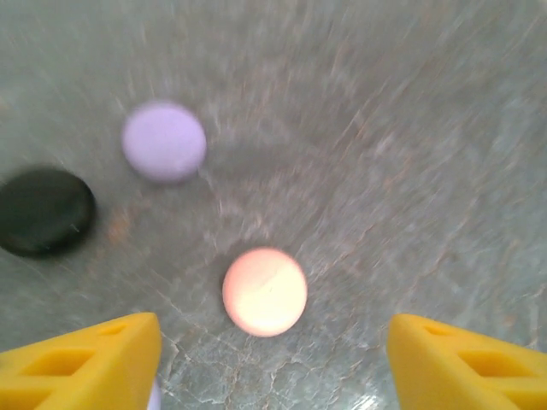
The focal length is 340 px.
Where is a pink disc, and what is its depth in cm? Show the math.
Position in the image: (265, 291)
Edges: (264, 248), (264, 336)
Apparent size = 336 − 248 = 88 px
Physical size ≈ 5.0 cm
Depth = focal length × physical size ÷ apparent size = 340 × 5.0 ÷ 88 = 19.3 cm
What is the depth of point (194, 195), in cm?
21.3
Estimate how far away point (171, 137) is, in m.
0.200
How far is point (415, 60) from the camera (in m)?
0.315
